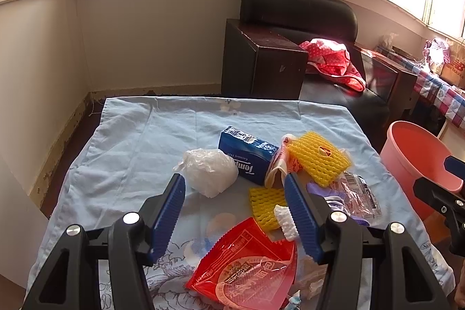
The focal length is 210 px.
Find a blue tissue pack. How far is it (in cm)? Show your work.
Position in the image: (251, 153)
Edge pixels: (218, 144), (269, 166)
Apparent size = sqrt((269 - 218)^2 + (166 - 144)^2) = 56 px
Real size: about 7.2 cm
Depth = focal length * real size / apparent size = 210 * 7.2 / 56 = 27.0 cm
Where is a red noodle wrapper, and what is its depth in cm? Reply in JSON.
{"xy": [248, 272], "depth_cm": 14.8}
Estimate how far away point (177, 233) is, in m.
0.201
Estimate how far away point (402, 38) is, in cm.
149.0
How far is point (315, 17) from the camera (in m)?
1.073
